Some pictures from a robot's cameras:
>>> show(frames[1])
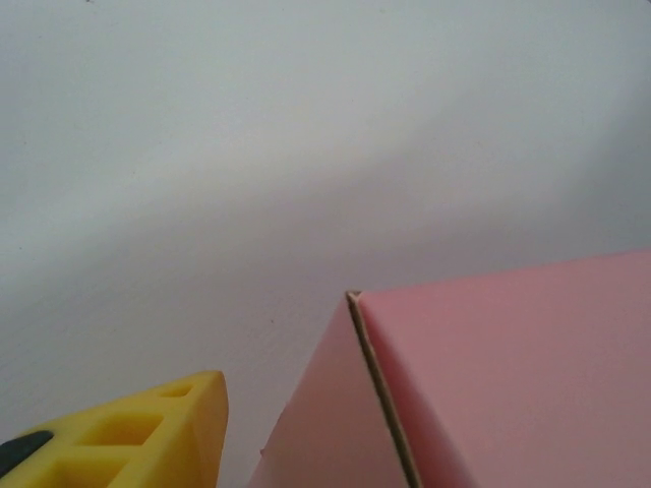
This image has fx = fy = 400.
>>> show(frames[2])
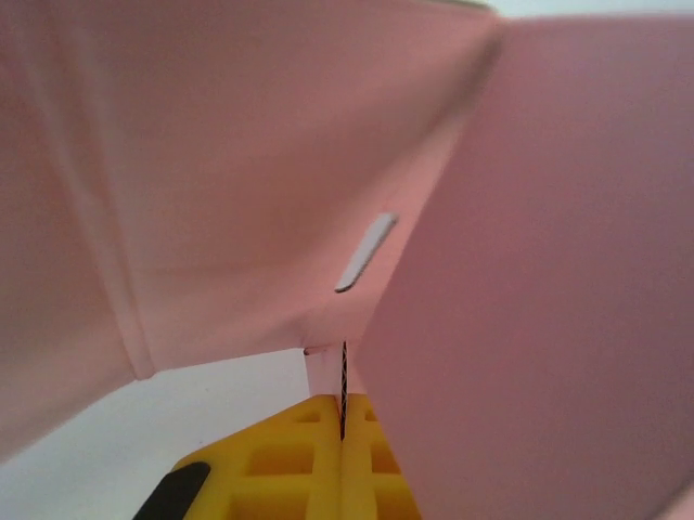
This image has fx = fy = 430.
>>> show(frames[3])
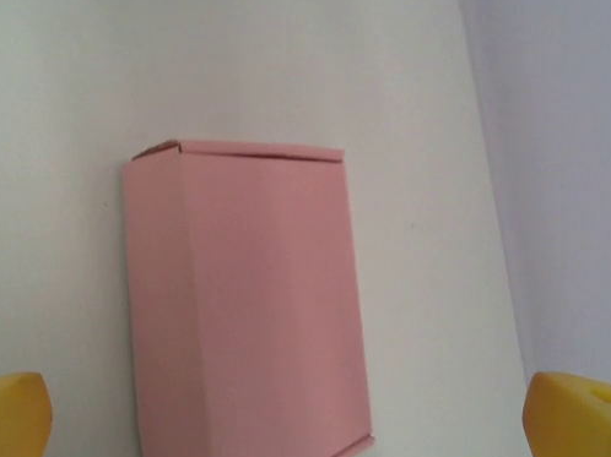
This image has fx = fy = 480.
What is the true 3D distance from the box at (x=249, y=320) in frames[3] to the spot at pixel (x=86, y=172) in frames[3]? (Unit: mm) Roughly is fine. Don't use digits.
ninety-one millimetres

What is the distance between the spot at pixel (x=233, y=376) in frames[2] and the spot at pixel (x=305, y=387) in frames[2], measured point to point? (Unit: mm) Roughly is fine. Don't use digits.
thirty-three millimetres

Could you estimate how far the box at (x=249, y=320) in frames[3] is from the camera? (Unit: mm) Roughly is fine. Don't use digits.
one hundred eighty-nine millimetres

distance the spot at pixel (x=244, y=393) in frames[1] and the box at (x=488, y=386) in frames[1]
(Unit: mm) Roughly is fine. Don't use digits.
ninety-three millimetres

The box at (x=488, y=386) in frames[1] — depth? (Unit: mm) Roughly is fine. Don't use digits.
fifty-nine millimetres

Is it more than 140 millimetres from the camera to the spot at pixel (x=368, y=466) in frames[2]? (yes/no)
no

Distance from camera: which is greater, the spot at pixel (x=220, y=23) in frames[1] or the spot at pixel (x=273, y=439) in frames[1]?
the spot at pixel (x=220, y=23) in frames[1]

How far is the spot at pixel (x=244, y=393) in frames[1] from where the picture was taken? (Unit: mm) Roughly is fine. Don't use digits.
one hundred thirty-two millimetres

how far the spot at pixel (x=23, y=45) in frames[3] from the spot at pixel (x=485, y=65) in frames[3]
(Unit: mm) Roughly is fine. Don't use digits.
four hundred seventy-three millimetres

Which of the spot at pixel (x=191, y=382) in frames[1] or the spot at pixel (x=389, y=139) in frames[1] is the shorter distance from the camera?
the spot at pixel (x=191, y=382) in frames[1]

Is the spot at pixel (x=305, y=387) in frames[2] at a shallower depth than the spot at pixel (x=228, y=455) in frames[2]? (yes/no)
no

